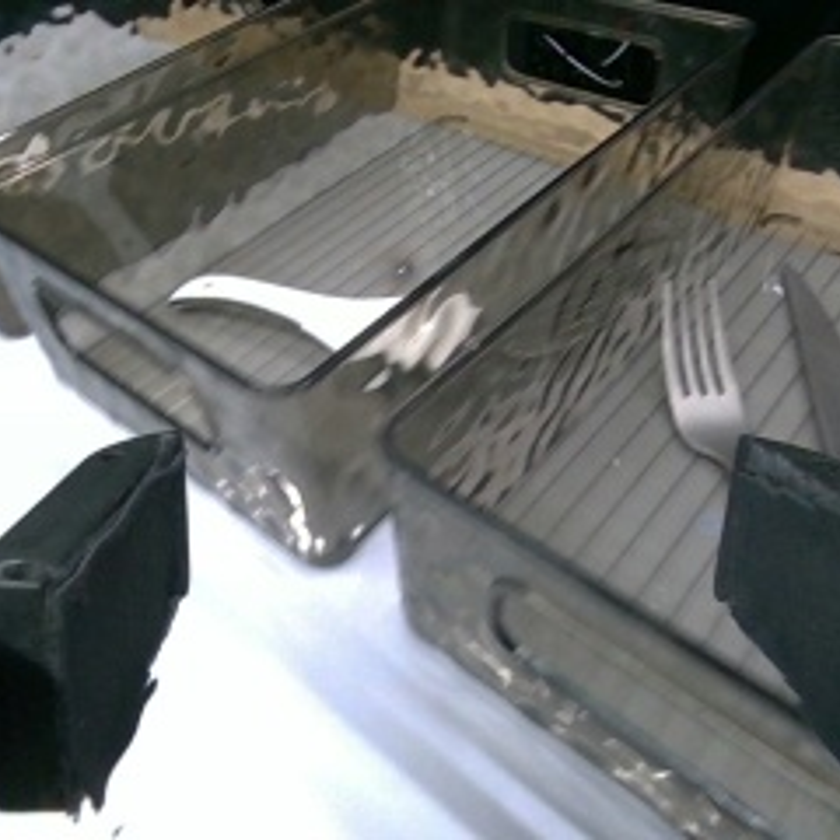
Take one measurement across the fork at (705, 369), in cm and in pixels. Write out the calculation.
Actual span ~ 2.4 cm
Edge pixels: (666, 379), (731, 364)
Span in pixels = sqrt((731 - 666)**2 + (379 - 364)**2) = 67 px
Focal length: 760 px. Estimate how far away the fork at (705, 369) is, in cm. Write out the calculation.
Depth = focal length * actual span / span in pixels = 760 * 2.4 / 67 = 27.2 cm
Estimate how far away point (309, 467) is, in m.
0.194
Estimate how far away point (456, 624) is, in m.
0.184
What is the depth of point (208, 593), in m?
0.225
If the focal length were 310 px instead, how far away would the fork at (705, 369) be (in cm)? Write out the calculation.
Depth = focal length * actual span / span in pixels = 310 * 2.4 / 67 = 11.1 cm
